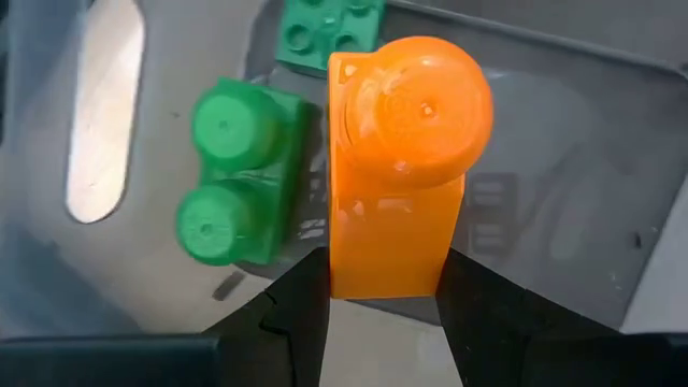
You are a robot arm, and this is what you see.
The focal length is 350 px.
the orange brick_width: 28 millimetres
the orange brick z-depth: 63 millimetres
